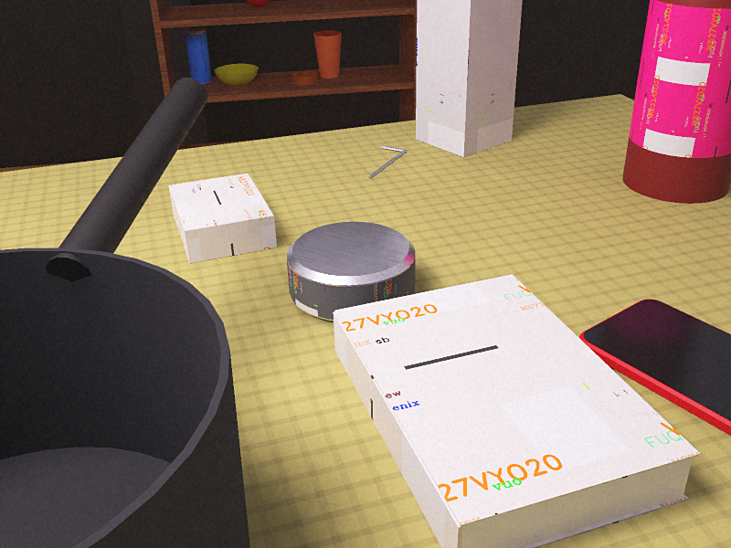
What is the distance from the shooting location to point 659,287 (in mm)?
517

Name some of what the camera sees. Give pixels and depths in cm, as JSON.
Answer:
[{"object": "book", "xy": [506, 417], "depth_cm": 36.2}, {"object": "can", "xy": [349, 267], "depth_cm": 47.9}]

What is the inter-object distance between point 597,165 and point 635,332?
0.952 feet

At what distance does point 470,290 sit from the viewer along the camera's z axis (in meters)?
0.463

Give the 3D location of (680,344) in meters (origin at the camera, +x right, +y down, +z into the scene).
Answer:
(0.183, 0.041, 0.445)

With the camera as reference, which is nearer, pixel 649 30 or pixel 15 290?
pixel 15 290

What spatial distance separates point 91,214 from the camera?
355mm

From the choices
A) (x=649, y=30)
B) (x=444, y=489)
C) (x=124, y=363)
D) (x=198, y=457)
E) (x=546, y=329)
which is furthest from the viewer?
(x=649, y=30)

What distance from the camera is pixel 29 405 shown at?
0.371 m

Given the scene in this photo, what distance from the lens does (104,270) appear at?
333mm

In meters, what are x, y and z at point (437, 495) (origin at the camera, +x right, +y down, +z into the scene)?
(0.031, 0.094, 0.325)

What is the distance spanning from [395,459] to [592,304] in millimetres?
195

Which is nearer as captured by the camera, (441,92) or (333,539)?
(333,539)

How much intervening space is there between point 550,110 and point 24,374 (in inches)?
25.78

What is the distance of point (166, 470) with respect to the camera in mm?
215

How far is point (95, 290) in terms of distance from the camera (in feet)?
1.115

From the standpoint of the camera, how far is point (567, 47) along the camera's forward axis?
3.173 metres

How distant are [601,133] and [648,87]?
16.9cm
